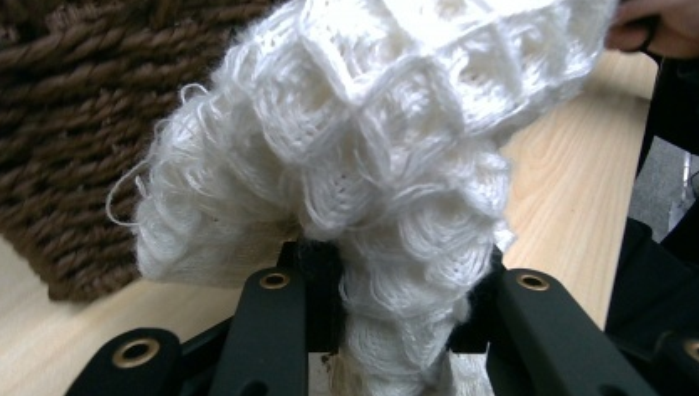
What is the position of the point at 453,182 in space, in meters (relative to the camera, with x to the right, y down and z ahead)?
(0.017, -0.003, 0.061)

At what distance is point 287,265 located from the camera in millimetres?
84

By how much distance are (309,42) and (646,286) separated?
40.7 cm

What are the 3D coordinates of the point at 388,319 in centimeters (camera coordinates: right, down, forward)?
(0.7, 2.4, 7.1)

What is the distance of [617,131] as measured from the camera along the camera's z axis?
12.54 inches

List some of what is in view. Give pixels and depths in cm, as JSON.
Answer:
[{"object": "cloth", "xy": [388, 148], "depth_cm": 5.8}]

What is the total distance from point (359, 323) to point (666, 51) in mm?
375

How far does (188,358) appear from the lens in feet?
0.21

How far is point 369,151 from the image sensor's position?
58 millimetres

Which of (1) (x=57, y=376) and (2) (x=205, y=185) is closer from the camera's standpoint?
(2) (x=205, y=185)

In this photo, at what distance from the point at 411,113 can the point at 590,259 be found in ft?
0.72

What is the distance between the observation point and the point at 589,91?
1.165ft

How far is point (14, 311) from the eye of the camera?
14.7 centimetres

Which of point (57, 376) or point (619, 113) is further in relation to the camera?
point (619, 113)

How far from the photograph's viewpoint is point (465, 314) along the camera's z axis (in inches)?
2.96

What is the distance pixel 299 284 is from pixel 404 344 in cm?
2.4

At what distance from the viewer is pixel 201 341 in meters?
0.07

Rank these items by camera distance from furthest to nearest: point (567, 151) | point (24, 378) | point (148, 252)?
point (567, 151) > point (24, 378) > point (148, 252)
